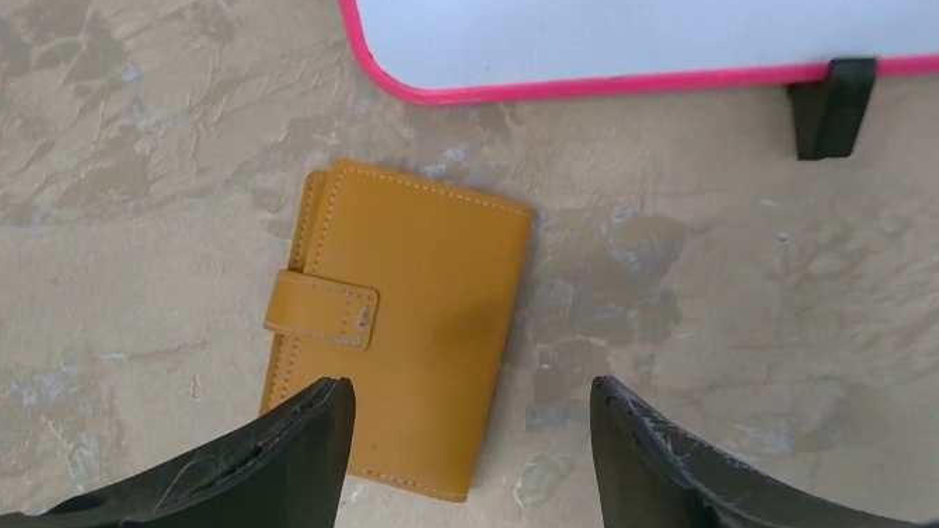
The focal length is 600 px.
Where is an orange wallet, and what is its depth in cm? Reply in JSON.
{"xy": [394, 292], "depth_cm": 20.2}
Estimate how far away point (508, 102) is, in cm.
22.3
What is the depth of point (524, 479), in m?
0.214
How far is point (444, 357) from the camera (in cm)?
20.2
